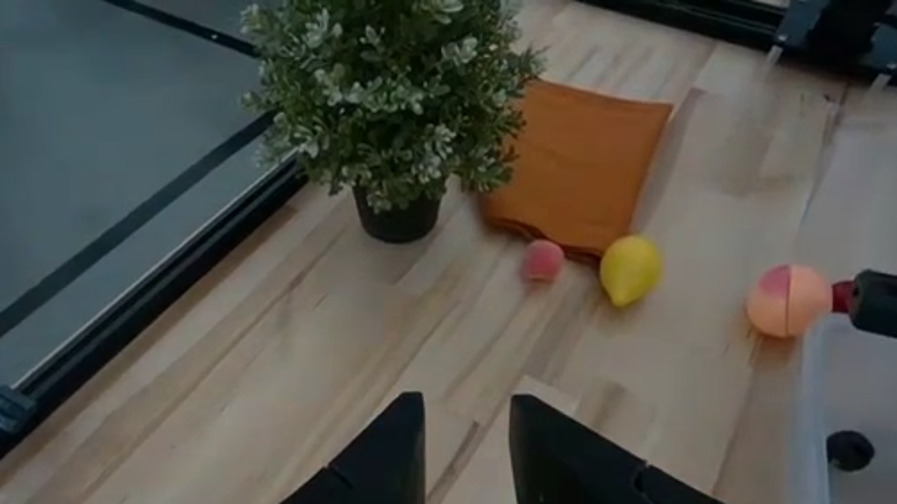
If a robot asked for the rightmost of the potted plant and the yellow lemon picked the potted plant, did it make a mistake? Yes
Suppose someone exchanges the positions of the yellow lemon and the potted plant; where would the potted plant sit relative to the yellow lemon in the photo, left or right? Right
